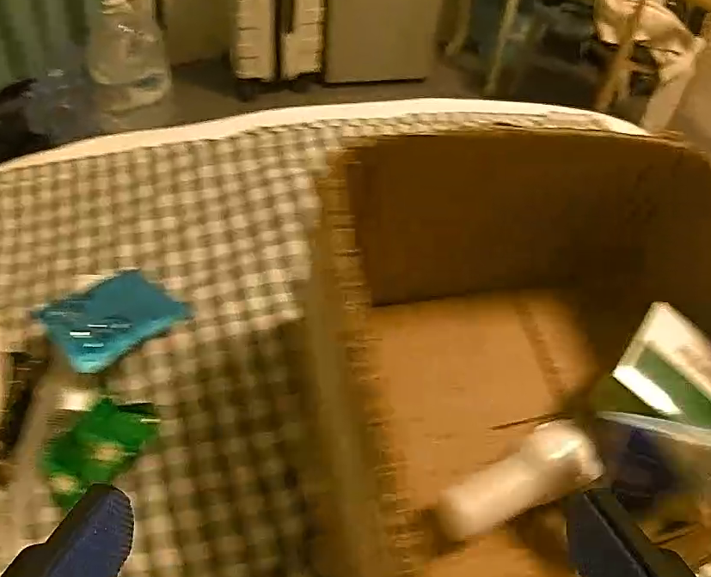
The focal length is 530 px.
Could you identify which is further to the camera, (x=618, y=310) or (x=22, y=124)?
(x=22, y=124)

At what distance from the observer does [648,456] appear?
25.2 cm

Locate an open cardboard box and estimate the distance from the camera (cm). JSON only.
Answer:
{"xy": [524, 216], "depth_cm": 31.8}

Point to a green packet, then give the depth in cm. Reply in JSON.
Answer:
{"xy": [99, 448], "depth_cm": 26.8}

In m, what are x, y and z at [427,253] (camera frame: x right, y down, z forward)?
(0.044, -0.022, 0.325)

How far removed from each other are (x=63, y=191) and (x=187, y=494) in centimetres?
28.9

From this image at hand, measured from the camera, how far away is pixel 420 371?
335mm

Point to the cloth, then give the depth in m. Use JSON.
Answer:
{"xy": [215, 233], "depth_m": 0.396}

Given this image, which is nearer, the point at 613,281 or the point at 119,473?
the point at 119,473

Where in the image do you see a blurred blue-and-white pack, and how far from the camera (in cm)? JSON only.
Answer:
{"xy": [671, 465], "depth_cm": 24.6}

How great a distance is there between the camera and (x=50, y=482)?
0.877 feet

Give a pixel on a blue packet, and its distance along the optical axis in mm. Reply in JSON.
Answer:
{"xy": [112, 319], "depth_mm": 325}

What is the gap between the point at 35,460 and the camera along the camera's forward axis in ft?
0.902

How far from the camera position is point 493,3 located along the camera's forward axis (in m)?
1.726

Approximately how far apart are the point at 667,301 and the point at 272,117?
391mm

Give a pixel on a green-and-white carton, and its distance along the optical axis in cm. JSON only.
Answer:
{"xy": [679, 379], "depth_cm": 26.0}

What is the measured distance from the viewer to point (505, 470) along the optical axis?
0.272 m

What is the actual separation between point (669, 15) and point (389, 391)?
162.2 cm

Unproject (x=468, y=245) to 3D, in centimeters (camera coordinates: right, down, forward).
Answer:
(7.1, -2.7, 32.9)

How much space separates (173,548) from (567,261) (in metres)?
0.325

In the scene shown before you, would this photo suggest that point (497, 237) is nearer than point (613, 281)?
Yes

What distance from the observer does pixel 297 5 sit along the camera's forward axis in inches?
57.51

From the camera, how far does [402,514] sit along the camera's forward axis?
147 mm
